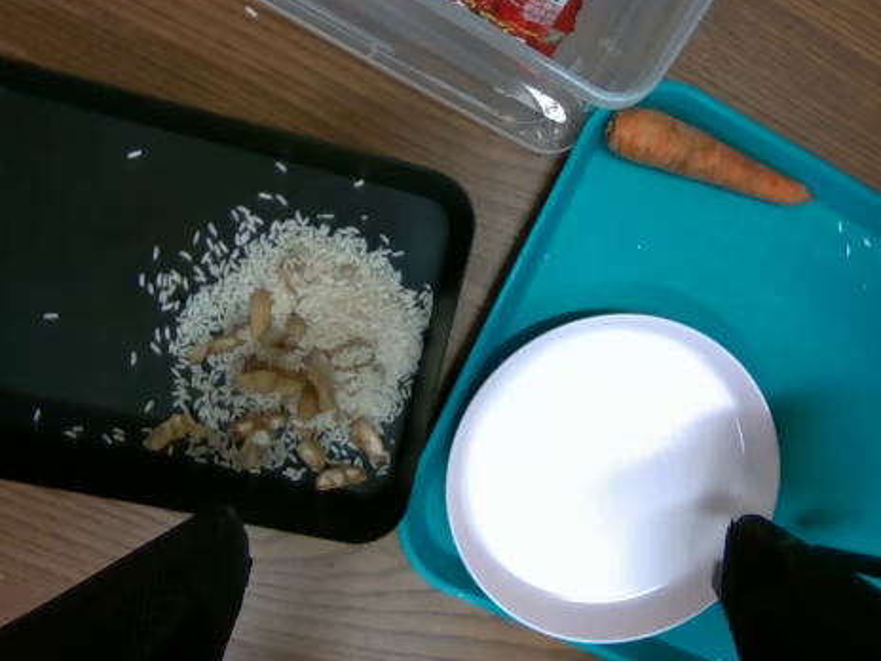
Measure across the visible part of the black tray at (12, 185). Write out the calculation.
Real span: about 19.8 cm
Edges: (105, 494), (182, 107)
Span in the image = sqrt((182 - 105)^2 + (494 - 107)^2) = 395 px
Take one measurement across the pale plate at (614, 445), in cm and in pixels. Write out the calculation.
Real span: about 18.6 cm
Edges: (515, 618), (702, 334)
Span in the image = sqrt((702 - 515)^2 + (618 - 334)^2) = 340 px
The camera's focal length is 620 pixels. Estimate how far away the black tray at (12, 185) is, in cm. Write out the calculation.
Depth = focal length * real span / span in the image = 620 * 19.8 / 395 = 31.1 cm
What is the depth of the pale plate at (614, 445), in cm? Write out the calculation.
Depth = focal length * real span / span in the image = 620 * 18.6 / 340 = 33.9 cm
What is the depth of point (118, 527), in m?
0.330
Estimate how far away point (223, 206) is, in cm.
31.3
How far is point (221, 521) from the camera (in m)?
0.087
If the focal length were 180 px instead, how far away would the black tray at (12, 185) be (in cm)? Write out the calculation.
Depth = focal length * real span / span in the image = 180 * 19.8 / 395 = 9.0 cm
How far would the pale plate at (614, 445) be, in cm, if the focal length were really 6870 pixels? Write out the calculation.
Depth = focal length * real span / span in the image = 6870 * 18.6 / 340 = 375.8 cm
